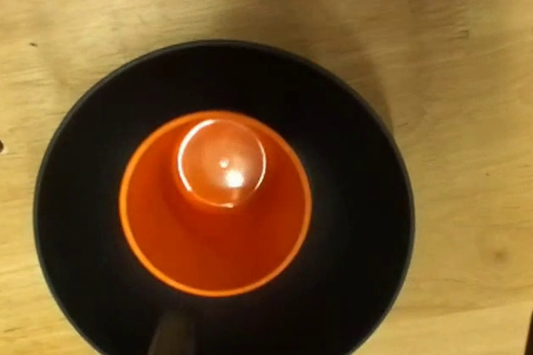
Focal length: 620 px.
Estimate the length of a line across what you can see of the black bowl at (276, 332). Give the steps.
True size ≈ 16.0 cm
Edges: (46, 151), (402, 280)
Size in the image = √((402 − 46)² + (280 − 151)²) = 379 px
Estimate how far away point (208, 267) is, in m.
0.323
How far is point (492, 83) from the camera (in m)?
0.316
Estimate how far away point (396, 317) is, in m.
0.371
